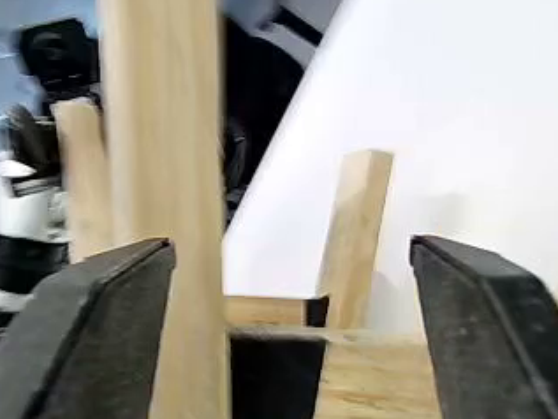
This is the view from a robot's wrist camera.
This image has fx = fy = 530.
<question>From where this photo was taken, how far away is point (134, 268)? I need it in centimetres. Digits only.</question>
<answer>8.4</answer>
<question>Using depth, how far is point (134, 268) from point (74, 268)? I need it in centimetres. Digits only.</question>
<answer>0.9</answer>
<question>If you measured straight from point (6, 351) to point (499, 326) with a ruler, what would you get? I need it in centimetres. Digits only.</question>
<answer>5.9</answer>
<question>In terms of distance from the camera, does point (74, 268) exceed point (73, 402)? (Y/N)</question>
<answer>Y</answer>
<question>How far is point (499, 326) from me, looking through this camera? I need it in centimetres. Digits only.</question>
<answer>6.5</answer>
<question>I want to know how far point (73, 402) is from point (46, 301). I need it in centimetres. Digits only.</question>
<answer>1.6</answer>
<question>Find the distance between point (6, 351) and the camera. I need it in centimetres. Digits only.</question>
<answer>6.4</answer>
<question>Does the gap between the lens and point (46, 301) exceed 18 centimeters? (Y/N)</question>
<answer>N</answer>
